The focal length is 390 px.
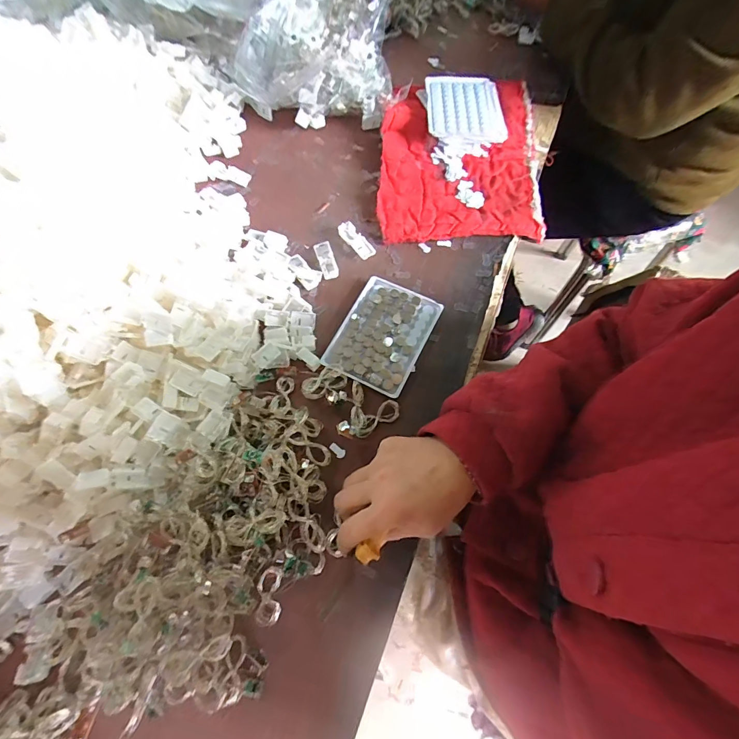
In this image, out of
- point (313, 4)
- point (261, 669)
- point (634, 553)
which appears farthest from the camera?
point (313, 4)

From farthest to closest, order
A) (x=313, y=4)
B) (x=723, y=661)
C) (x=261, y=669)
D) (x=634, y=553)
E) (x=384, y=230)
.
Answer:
(x=313, y=4) → (x=384, y=230) → (x=261, y=669) → (x=634, y=553) → (x=723, y=661)

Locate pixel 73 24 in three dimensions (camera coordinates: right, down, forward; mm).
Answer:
(-398, -463, 526)

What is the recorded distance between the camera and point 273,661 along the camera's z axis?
1.088 feet

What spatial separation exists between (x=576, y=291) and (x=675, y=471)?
0.877 m

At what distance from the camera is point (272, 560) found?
0.342 meters

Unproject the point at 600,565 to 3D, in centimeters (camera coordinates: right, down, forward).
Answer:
(13.9, 11.8, 23.7)

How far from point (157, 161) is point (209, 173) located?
66 millimetres

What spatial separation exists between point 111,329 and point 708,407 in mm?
462

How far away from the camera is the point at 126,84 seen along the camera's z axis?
0.538 m

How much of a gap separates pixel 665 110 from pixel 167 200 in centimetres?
69.3

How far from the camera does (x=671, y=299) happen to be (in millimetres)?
322

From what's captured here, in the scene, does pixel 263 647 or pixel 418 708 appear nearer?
pixel 263 647

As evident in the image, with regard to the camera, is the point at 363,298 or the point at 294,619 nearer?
the point at 294,619

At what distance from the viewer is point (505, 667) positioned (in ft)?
1.222

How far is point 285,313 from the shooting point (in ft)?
1.456

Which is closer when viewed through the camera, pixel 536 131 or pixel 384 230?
pixel 384 230

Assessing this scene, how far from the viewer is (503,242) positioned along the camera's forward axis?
1.619 ft

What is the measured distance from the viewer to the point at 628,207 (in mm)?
726

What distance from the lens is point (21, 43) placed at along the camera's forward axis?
0.498 meters

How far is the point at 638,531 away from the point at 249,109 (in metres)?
0.703

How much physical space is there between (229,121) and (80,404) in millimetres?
453

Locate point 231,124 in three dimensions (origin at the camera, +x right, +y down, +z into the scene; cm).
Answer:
(-20.2, -35.8, 57.3)
